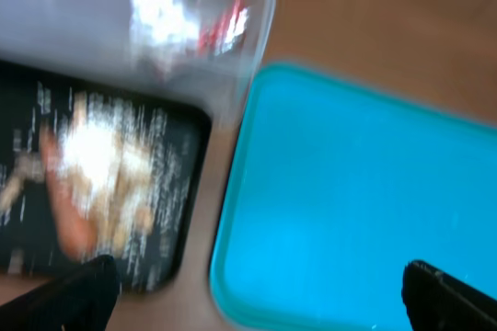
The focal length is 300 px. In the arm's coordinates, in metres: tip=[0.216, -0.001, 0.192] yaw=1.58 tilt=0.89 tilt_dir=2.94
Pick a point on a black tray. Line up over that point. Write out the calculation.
Black tray: at (2, 82)
Where the gripper would land: (205, 286)
Offset right in the picture ≈ -0.219 m
Offset up in the picture ≈ 0.189 m
Picture right, in the arm's axes = (cos(yaw), sin(yaw)) = (cos(1.58), sin(1.58)) = (-0.009, 1.000)
Picture up, in the arm's axes = (-sin(yaw), cos(yaw)) = (-1.000, -0.009)
Move = offset right · picture right + offset up · picture up = -0.219 · (-0.009, 1.000) + 0.189 · (-1.000, -0.009) = (-0.187, -0.221) m
Target = tip + move = (0.216, -0.001) + (-0.187, -0.221) = (0.029, -0.222) m
Length of the move = √((-0.187)² + (-0.221)²) = 0.289 m
Lined up before the move (within 0.02 m)? 0.289 ≥ 0.02, so no
